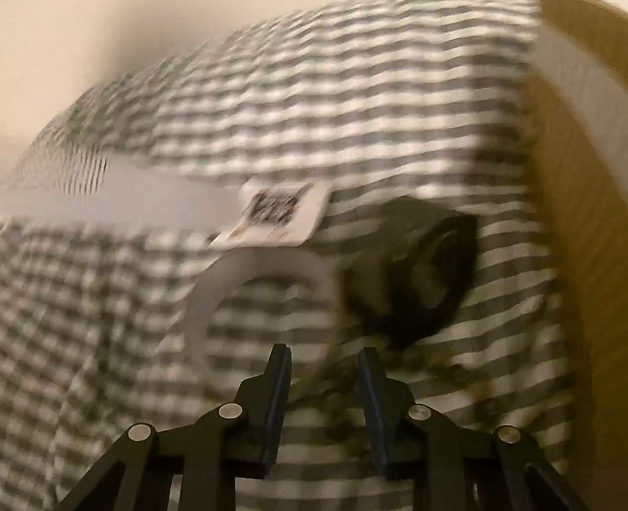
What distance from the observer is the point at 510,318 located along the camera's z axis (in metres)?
0.123

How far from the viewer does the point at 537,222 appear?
14.4 cm

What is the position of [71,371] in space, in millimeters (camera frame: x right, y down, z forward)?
(-159, 71, 141)

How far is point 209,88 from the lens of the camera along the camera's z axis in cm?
19.8

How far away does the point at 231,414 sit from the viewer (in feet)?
0.240

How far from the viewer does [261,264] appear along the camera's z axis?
159mm

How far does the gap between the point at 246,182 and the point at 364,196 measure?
0.246 ft

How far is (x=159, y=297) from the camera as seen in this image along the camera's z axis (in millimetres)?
175

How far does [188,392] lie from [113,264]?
111 mm

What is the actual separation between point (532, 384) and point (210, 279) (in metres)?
0.168

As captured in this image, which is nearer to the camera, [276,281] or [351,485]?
[351,485]

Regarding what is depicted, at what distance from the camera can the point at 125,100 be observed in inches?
8.63

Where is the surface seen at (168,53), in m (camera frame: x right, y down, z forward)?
(-0.176, -0.246, 0.279)

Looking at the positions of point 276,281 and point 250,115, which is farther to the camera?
point 250,115

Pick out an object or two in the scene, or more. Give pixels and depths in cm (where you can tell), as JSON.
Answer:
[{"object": "blurred white band", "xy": [78, 191]}, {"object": "box wall", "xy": [620, 241]}, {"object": "white packet", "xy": [283, 214], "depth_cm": 17.6}]

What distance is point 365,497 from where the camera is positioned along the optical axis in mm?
99

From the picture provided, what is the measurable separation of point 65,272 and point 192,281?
0.108 metres

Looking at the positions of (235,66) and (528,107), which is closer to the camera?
(528,107)
